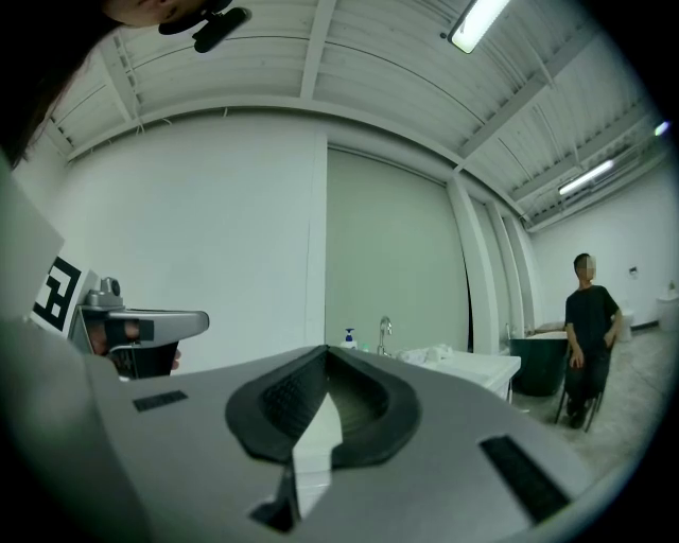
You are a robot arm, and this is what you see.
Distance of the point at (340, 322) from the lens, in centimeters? 90.0
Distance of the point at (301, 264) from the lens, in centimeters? 75.6
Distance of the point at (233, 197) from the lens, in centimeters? 75.2
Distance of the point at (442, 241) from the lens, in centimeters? 132.0
